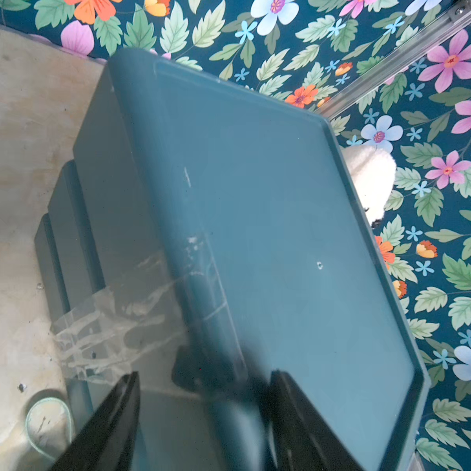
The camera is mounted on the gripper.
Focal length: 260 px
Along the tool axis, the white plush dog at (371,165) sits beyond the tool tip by 0.33 m.
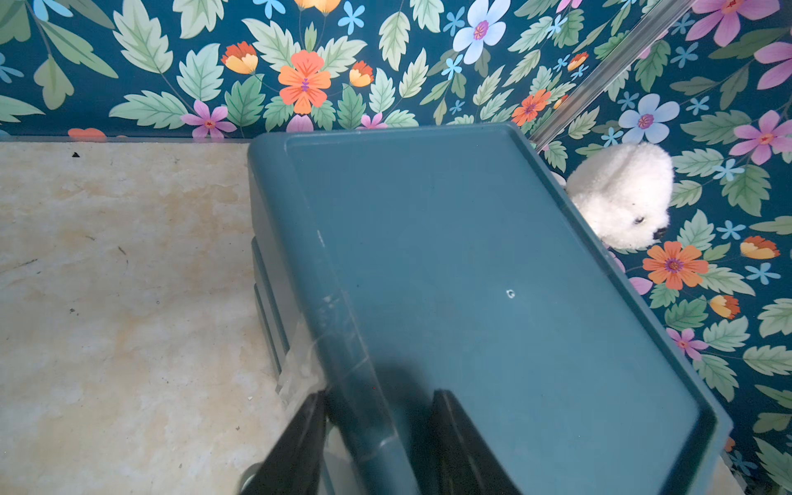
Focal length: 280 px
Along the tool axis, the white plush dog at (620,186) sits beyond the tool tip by 0.26 m.
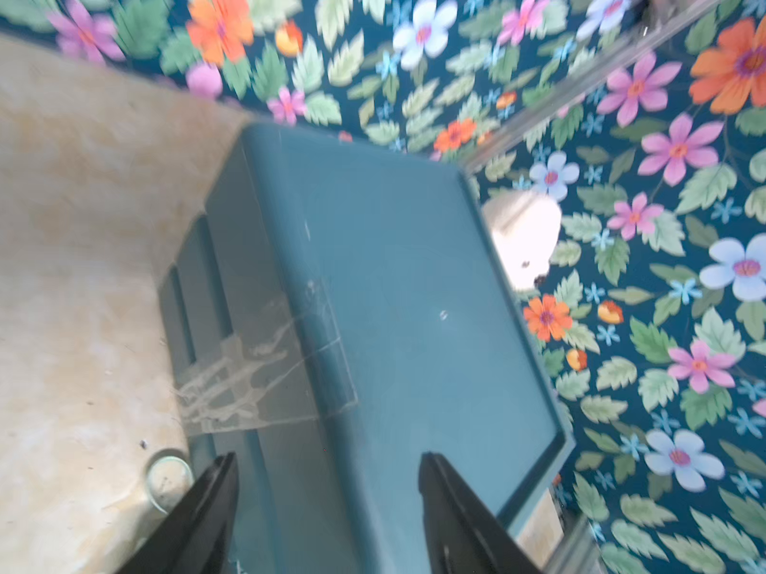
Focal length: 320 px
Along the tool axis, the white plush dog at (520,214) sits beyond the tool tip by 0.35 m.
